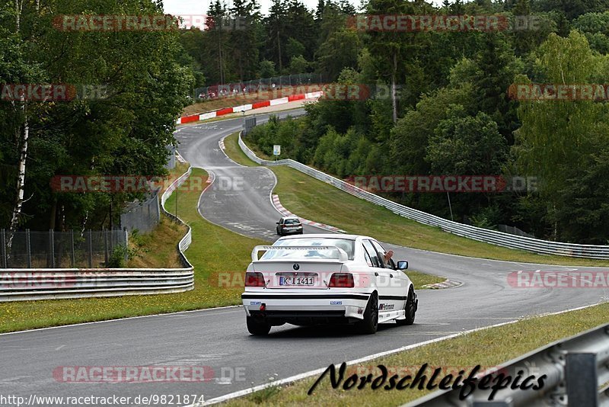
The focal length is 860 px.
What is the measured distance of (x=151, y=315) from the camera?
1908 centimetres

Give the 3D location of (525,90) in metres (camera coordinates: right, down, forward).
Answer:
(15.47, -7.91, 60.19)

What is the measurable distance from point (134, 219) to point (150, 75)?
1034 cm

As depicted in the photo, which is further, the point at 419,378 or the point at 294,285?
the point at 294,285

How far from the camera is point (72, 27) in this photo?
30.3 m

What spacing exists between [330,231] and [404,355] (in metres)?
46.9

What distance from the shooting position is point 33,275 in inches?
1009

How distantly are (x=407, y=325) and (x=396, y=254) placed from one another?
3309 cm

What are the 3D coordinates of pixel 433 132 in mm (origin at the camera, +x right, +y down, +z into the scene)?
(11156, -6154, 74375)

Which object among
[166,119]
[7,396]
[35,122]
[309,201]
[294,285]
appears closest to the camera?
[7,396]

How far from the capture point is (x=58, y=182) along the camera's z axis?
32.8 meters

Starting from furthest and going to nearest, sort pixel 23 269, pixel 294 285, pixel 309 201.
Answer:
pixel 309 201 → pixel 23 269 → pixel 294 285

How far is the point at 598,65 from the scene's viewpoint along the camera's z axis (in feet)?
222

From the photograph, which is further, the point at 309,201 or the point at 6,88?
the point at 309,201

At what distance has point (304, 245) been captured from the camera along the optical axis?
13555 millimetres

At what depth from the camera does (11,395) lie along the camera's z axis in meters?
7.79

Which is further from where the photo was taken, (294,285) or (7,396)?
(294,285)

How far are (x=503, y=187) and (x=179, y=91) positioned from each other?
32.7m

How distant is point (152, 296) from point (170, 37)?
439 inches

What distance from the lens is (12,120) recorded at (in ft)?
94.9

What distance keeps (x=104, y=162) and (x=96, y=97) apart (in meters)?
5.16

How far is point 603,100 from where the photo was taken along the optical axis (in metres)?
63.2

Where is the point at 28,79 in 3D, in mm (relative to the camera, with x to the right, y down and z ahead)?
(-9037, -4051, 28172)
